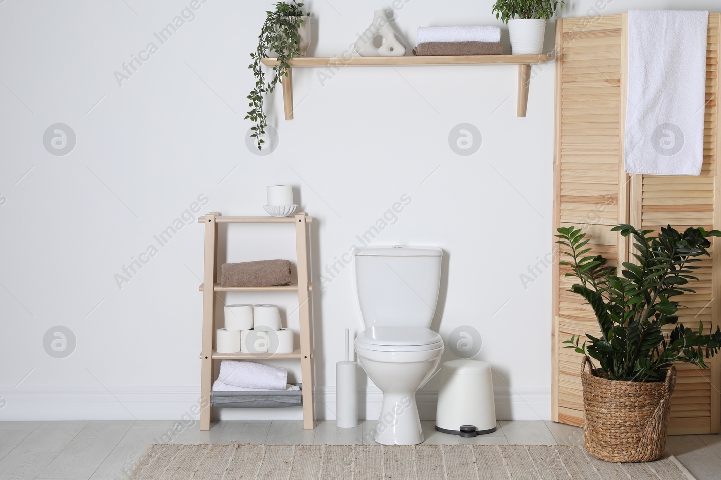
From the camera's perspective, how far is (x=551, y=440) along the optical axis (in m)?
2.59

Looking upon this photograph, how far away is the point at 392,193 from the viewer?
2.81 metres

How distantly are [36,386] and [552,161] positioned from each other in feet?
7.91

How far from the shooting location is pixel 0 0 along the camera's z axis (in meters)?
2.75

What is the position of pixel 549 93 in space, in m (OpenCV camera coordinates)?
(0.79, -0.61, 2.75)

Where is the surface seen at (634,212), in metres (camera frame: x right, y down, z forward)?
(1.07, -0.11, 2.59)

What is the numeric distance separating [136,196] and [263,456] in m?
1.22

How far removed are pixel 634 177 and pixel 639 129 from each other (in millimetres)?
186

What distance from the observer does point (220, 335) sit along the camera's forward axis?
8.94 ft

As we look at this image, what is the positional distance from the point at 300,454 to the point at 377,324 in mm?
621

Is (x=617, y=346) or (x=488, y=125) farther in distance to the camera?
(x=488, y=125)

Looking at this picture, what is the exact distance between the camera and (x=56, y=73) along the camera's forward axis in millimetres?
2778

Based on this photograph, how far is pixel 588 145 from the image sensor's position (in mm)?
2650

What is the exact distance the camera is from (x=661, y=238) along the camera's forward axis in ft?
7.56

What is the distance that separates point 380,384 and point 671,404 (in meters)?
1.15

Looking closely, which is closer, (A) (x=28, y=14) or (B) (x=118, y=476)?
(B) (x=118, y=476)

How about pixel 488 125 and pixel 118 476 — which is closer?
pixel 118 476

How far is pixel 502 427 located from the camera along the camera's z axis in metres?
2.75

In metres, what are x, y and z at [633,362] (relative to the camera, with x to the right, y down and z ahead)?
(0.98, 0.44, 2.36)

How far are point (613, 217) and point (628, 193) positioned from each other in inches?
4.3

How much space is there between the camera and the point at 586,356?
96.1 inches
